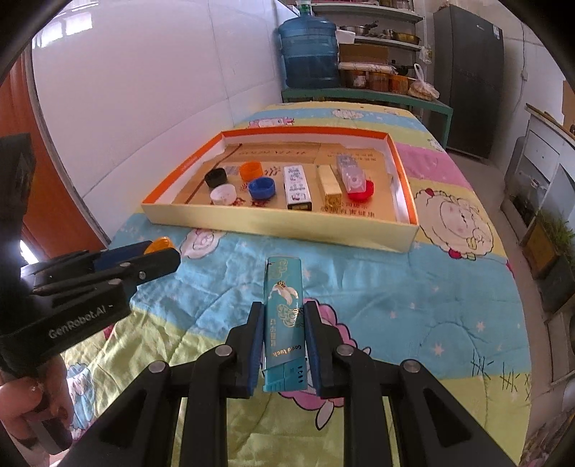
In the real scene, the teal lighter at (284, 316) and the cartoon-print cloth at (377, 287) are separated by 86mm, point to point.
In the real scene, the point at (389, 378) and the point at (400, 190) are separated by 205mm, point to point.
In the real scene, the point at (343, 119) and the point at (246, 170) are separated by 328mm, point to point.
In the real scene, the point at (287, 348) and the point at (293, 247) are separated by 105mm, point to point.
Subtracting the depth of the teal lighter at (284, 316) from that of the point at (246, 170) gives 169mm.
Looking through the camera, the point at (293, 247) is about 194mm away.
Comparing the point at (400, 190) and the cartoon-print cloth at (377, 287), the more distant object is the point at (400, 190).
